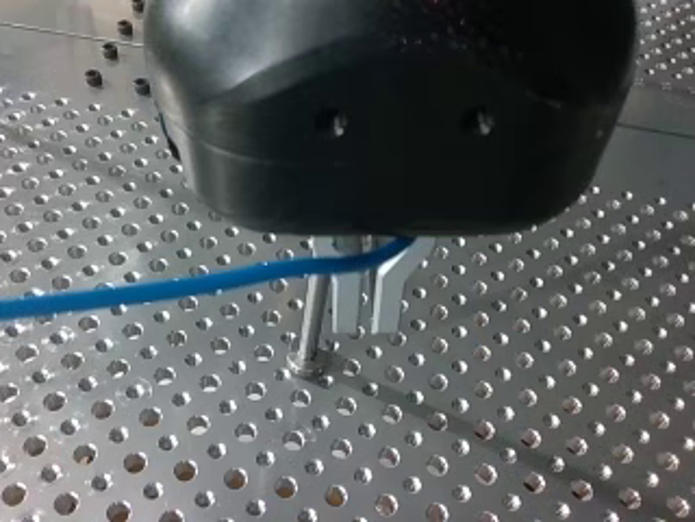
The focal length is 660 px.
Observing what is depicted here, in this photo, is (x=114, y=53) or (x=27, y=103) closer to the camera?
(x=27, y=103)

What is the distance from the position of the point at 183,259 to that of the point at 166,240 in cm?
1.6

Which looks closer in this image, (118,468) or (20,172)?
(118,468)

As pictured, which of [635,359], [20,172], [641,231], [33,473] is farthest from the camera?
[641,231]

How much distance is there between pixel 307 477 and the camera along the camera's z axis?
0.861 ft

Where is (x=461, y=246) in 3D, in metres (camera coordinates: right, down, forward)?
(0.061, -0.007, 0.356)

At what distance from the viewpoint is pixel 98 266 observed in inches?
12.42

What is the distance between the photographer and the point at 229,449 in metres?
0.27

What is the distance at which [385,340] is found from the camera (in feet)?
1.02

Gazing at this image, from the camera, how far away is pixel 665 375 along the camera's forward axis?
0.32 m

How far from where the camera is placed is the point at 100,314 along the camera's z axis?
29.7cm

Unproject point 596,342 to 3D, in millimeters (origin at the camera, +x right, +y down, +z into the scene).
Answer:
(120, 40, 326)

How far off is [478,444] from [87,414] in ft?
0.54

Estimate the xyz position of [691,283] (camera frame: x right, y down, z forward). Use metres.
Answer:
(0.182, 0.012, 0.361)

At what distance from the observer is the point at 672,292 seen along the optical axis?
354 millimetres

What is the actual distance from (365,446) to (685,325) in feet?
0.59

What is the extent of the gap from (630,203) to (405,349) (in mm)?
181

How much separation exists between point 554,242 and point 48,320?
0.26 m

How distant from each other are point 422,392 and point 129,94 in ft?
0.84

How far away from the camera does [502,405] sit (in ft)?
0.97

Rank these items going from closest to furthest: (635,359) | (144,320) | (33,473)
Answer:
(33,473), (144,320), (635,359)

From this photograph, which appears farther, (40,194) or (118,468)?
(40,194)

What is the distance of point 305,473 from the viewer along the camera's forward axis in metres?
0.26
